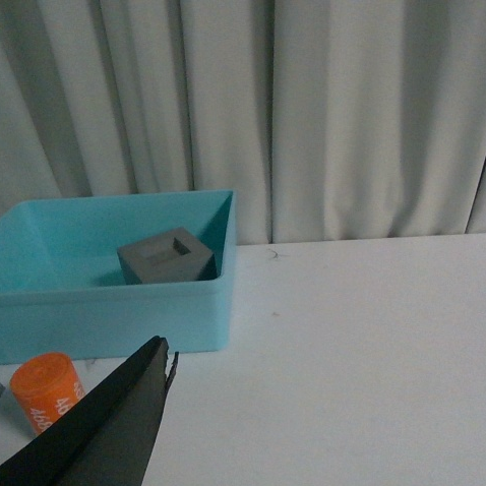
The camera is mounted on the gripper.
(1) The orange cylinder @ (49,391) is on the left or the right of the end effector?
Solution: Left.
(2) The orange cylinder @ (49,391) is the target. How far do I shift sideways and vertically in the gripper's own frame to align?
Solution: 195 millimeters to the left and 190 millimeters down.
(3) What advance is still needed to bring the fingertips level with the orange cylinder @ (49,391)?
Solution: 144 millimeters.
